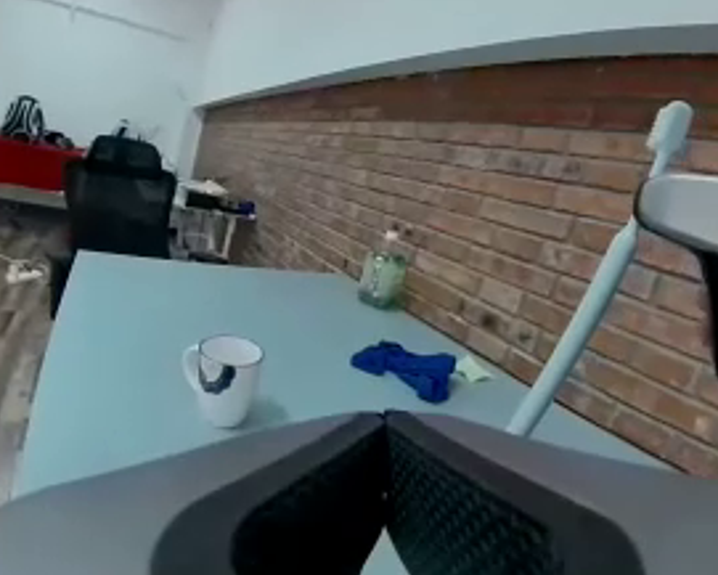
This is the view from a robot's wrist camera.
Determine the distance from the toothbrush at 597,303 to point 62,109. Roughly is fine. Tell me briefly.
Estimated: 15 feet.
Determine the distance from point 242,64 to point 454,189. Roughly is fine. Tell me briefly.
Estimated: 7 feet.
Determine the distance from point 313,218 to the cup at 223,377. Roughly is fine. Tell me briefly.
Estimated: 4 feet.
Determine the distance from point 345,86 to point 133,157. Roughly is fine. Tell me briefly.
Estimated: 3 feet.
